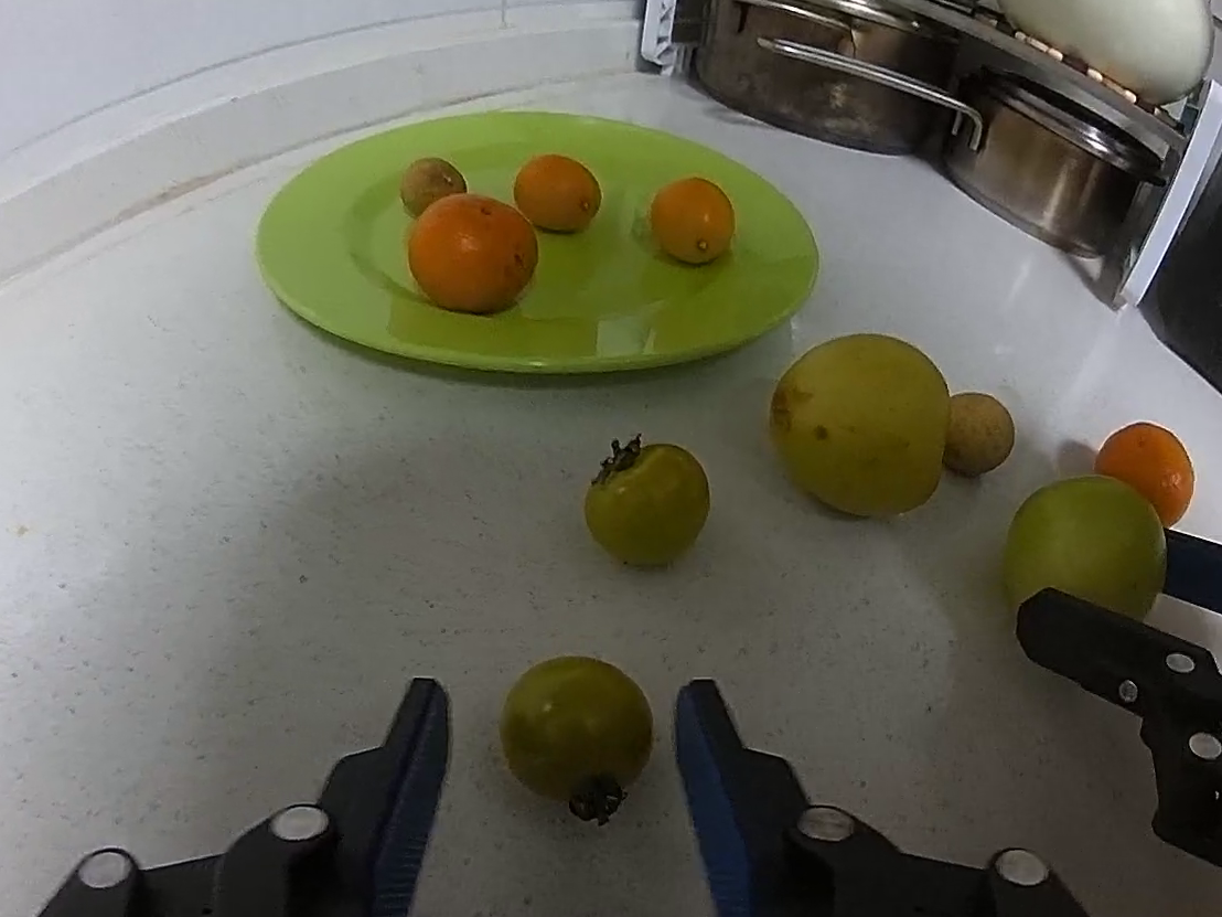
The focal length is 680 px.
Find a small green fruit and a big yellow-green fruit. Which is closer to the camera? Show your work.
Small green fruit: at (574, 733), depth ≈ 11.5 cm
Big yellow-green fruit: at (860, 426), depth ≈ 15.2 cm
Compare the depths: 11.5 < 15.2
Answer: small green fruit
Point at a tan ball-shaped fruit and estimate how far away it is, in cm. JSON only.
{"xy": [979, 430], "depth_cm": 18.1}
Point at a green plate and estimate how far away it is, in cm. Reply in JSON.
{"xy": [350, 296], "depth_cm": 20.5}
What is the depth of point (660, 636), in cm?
15.4
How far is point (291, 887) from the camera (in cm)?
6.3
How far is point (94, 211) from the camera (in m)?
0.264
